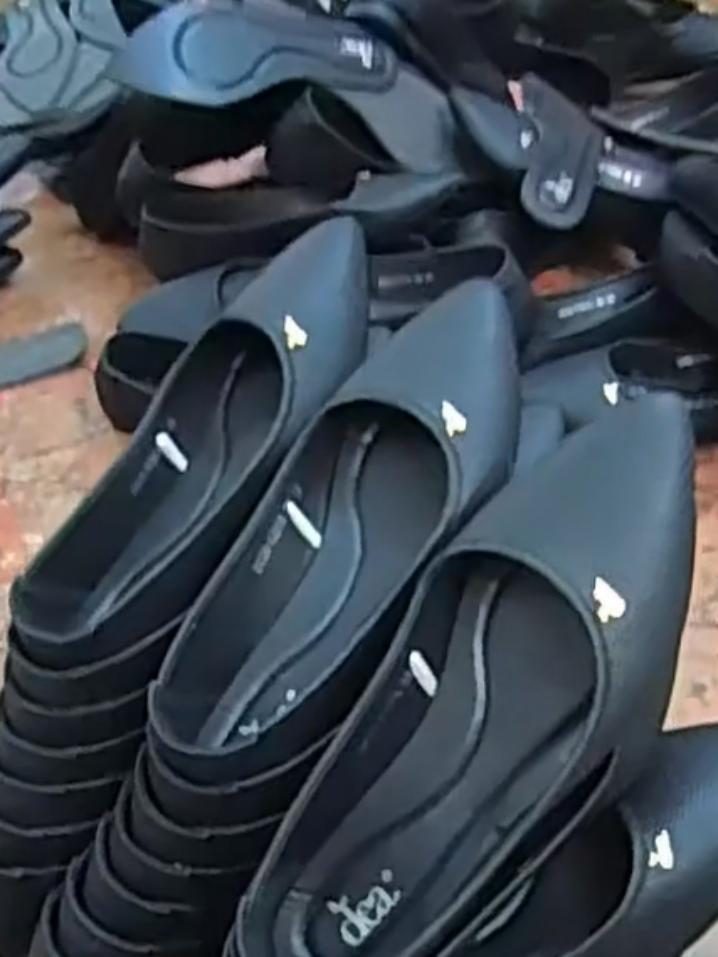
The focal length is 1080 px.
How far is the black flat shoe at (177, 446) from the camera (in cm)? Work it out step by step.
Edge pixels: (357, 222), (38, 664)
Real size parallel to the image plane ≈ 25.7 cm
Size in the image = √((357 − 38)² + (664 − 222)²) = 545 px
Distance from the camera = focal length × real size / size in the image = 1080 × 25.7 / 545 = 50.9 cm
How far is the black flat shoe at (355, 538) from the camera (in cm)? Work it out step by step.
Edge pixels: (508, 303), (182, 779)
Real size parallel to the image plane ≈ 24.5 cm
Size in the image = √((508 − 182)² + (779 − 303)²) = 577 px
Distance from the camera = focal length × real size / size in the image = 1080 × 24.5 / 577 = 45.9 cm
